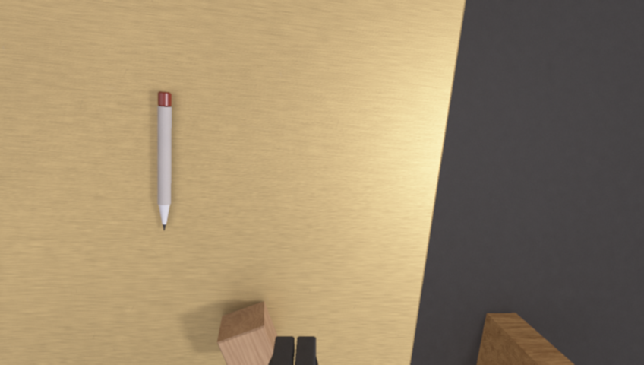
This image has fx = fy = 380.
Q1. I want to know how far the block at column 247, row 336 is from the camera. (in millimeters)
A1. 261 mm

Q2. What is the depth value of the pen at column 164, row 153, in millimeters?
A2. 250 mm

Q3. How long would a straight line from the block at column 247, row 336 to pixel column 594, row 232 be, in millimeters?
A3. 1425 mm

